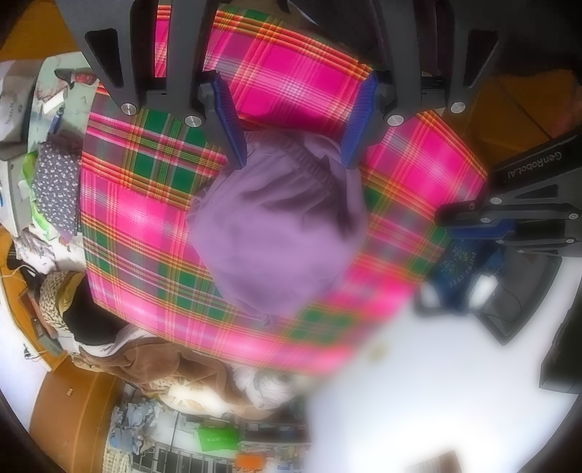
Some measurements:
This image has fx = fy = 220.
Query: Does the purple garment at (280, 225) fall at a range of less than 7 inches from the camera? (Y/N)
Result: N.
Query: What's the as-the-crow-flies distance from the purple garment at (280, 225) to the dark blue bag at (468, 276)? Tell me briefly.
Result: About 31.3 inches.
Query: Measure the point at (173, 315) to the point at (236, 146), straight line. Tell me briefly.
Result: Approximately 19.4 inches.
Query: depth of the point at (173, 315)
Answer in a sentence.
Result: The point at (173, 315) sits about 17.3 inches away.
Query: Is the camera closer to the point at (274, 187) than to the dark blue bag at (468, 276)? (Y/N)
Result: Y.
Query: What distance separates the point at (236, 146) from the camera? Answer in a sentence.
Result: It's 4.0 inches away.
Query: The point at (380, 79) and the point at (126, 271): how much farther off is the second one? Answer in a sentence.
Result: The point at (126, 271) sits 12.3 inches further back.
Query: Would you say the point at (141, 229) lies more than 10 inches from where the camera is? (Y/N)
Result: Y.
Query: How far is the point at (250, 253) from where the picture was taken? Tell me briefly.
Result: 11.9 inches.
